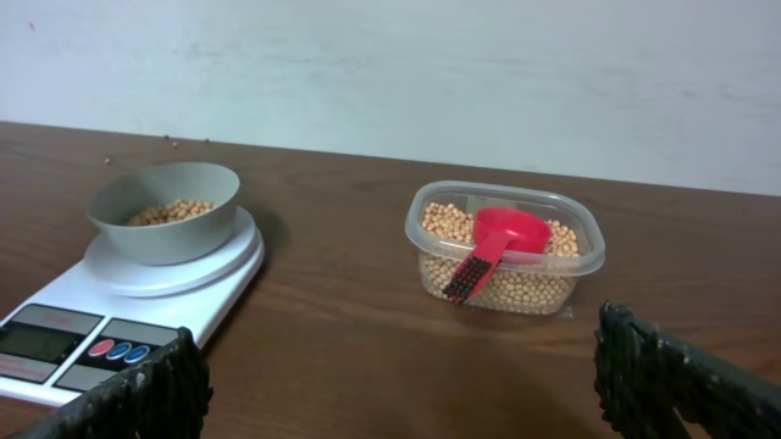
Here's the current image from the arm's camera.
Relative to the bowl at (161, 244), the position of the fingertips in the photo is lower.
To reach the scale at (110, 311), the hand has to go left.
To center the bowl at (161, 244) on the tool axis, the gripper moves 173 mm left and 73 mm down.
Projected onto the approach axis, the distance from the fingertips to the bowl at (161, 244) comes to 192 mm.
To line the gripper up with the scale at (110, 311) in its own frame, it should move 213 mm left and 120 mm down.
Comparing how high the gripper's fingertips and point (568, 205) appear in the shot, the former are lower.
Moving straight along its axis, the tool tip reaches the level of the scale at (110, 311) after 171 mm.
